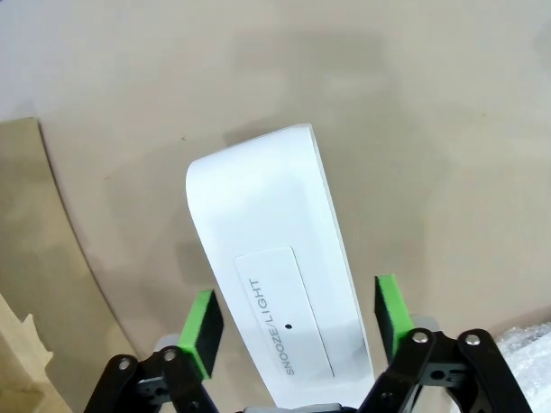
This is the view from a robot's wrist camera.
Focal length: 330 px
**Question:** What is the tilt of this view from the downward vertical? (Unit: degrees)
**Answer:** 17

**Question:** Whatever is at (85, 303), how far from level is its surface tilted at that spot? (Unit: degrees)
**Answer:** 87

